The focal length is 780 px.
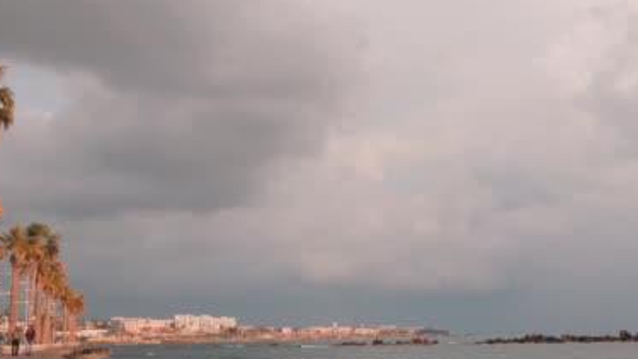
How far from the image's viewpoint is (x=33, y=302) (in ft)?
261

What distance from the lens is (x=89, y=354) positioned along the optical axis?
6514 cm

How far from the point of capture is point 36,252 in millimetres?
74928

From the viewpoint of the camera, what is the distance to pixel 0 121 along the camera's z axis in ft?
128

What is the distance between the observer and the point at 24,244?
7227 centimetres
